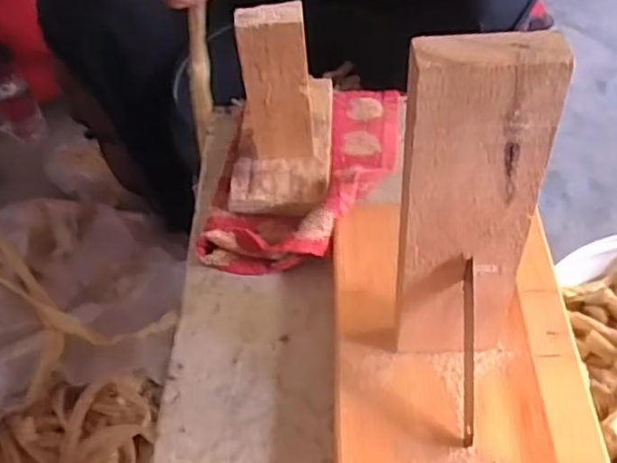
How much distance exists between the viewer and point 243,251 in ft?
1.512

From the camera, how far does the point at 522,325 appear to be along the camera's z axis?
0.394 meters

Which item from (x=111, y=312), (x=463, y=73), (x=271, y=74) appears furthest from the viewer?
(x=111, y=312)

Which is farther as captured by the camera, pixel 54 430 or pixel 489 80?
pixel 54 430

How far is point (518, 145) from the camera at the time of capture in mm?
269

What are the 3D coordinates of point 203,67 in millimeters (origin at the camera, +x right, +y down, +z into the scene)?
(-96, -151, 624)

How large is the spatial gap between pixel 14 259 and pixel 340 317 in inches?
25.51

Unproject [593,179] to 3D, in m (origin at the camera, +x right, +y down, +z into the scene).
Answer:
(0.496, -0.090, 1.150)

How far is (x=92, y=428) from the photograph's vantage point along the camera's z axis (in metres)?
0.768

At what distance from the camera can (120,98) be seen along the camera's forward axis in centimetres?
79.7

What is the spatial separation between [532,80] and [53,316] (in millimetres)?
702

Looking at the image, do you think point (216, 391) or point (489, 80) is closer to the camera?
point (489, 80)

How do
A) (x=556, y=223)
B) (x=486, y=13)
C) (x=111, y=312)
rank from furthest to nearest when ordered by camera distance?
1. (x=556, y=223)
2. (x=111, y=312)
3. (x=486, y=13)

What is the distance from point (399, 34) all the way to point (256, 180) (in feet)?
1.326

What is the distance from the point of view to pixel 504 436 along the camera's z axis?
347 millimetres

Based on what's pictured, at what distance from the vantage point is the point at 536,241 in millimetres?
425

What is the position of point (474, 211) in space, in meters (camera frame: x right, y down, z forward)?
(0.074, -0.009, 0.296)

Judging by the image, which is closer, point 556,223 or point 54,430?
point 54,430

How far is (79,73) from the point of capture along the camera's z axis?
770 millimetres

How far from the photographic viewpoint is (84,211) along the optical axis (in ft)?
3.242

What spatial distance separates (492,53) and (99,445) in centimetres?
67.0

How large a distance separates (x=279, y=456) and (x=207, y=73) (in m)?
0.380

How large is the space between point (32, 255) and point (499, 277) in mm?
756
